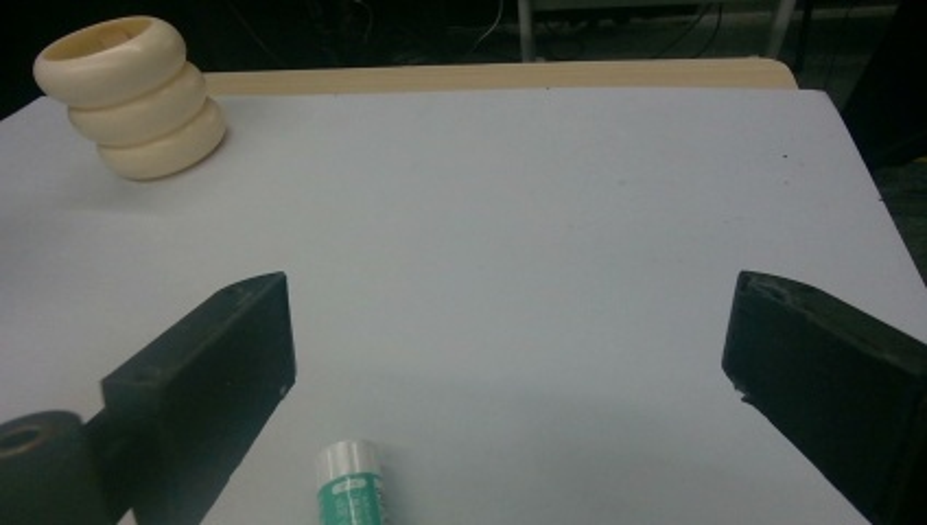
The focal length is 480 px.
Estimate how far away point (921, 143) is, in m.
0.980
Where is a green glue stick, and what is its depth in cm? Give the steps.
Pixel: (346, 464)
Edge pixels: (318, 482), (381, 482)
Apparent span = 381 - 318 = 63 px
Physical span ~ 2.4 cm
Depth = focal length * physical span / apparent span = 480 * 2.4 / 63 = 18.3 cm
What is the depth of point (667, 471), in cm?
18.4
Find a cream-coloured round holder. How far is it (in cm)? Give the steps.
Pixel: (114, 71)
Edge pixels: (76, 128), (194, 65)
Apparent span = sqrt((194 - 76)**2 + (128 - 65)**2) = 134 px
Physical span ~ 9.9 cm
Depth = focal length * physical span / apparent span = 480 * 9.9 / 134 = 35.5 cm
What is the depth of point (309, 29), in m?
1.509
